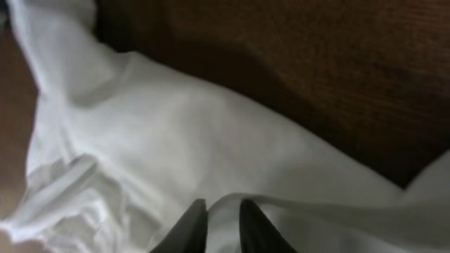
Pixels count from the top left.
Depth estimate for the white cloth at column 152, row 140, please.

~127 mm

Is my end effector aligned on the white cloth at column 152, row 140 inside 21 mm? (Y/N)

N

